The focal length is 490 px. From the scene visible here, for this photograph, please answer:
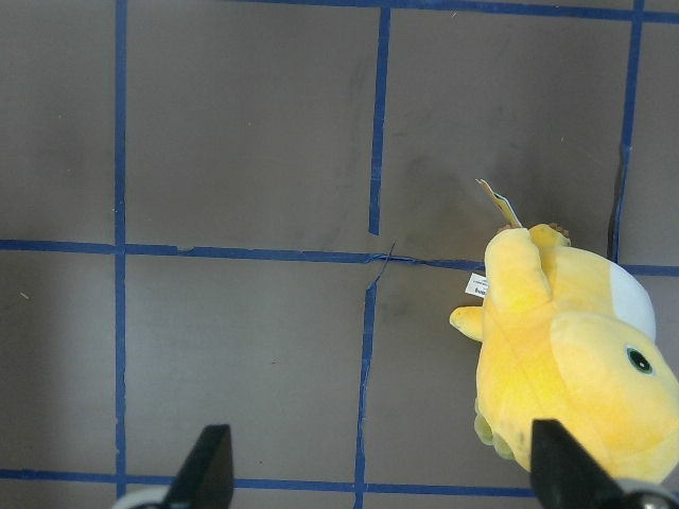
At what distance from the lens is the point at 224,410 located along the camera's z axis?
0.492 meters

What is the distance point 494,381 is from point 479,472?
22.4 cm

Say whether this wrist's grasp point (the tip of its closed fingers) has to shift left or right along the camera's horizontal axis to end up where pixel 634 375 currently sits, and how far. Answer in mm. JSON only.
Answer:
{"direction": "right", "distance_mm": 155}

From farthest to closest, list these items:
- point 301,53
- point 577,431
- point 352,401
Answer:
point 352,401
point 301,53
point 577,431

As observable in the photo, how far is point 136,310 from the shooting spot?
481 millimetres

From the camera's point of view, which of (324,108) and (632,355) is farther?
(324,108)

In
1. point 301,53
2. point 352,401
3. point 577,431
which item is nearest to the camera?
point 577,431

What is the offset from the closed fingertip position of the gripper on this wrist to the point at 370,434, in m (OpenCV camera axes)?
(0.018, 0.121, 0.334)

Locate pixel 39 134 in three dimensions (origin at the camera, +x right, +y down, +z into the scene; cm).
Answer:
(-28.4, -11.5, 46.3)

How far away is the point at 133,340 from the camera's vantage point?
484 millimetres

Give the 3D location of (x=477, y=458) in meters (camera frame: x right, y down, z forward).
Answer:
(0.138, 0.205, 0.497)

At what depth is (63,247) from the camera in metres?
0.474

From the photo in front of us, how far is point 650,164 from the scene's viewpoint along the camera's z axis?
1.537ft

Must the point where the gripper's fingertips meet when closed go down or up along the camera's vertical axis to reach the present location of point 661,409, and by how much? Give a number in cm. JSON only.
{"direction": "down", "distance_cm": 2.7}

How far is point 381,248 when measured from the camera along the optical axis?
1.560 feet

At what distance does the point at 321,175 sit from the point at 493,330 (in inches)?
8.53

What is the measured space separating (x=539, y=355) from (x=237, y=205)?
0.978 ft

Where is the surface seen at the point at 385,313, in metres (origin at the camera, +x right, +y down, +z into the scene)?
(0.044, 0.056, 0.482)

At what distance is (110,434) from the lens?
0.494 meters

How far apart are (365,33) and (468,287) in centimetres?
25.9

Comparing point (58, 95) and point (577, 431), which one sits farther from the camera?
point (58, 95)

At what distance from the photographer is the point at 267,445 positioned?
495 mm

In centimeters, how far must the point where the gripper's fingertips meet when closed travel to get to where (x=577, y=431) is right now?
18.0

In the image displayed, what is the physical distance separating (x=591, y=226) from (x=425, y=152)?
0.575 feet

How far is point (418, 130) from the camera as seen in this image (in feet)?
1.523

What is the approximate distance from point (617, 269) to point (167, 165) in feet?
1.297

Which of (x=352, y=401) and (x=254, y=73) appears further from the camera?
(x=352, y=401)
